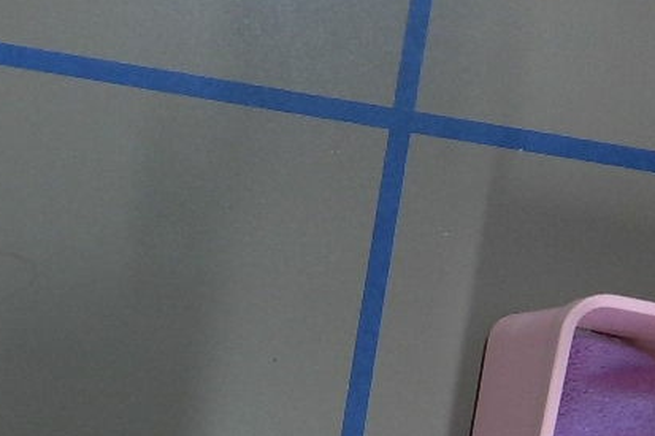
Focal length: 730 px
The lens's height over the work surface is 33.9 cm.
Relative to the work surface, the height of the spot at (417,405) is 0.0 cm.
